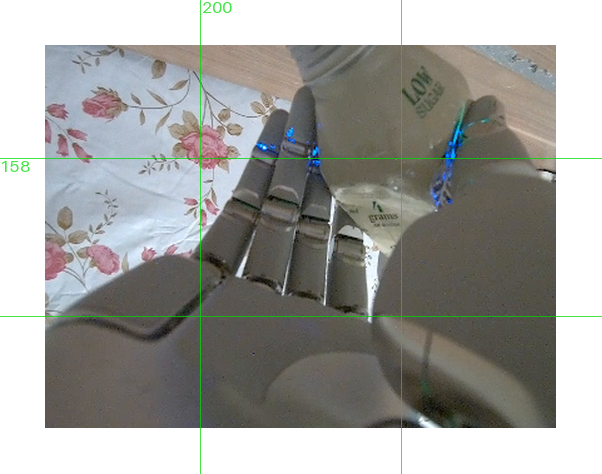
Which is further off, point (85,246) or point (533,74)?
point (85,246)
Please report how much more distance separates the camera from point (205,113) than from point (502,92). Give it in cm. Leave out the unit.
11.8
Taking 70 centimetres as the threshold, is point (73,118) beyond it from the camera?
No
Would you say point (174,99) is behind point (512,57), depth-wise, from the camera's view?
Yes
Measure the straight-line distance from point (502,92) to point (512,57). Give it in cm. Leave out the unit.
5.9
